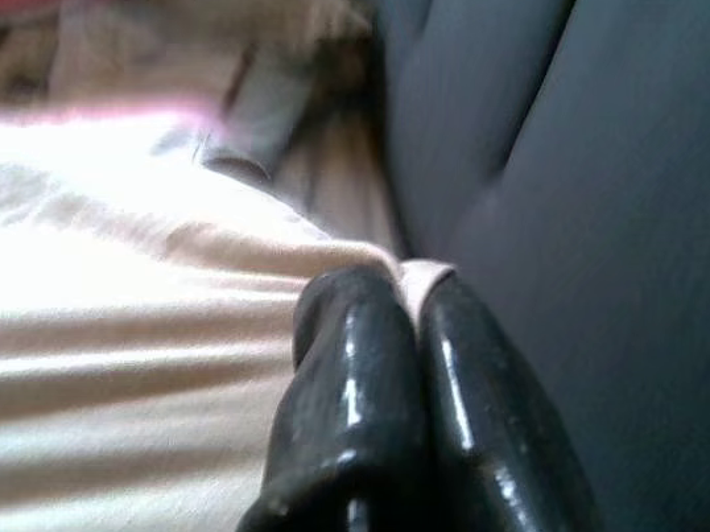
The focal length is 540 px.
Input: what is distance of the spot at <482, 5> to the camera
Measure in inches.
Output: 14.1in
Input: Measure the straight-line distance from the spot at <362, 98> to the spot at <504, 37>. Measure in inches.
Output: 17.2in
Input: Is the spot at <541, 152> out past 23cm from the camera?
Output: Yes
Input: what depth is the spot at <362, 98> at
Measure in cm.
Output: 74.8cm
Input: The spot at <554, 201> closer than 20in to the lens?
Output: Yes
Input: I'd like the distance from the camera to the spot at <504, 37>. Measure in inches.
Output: 13.0in
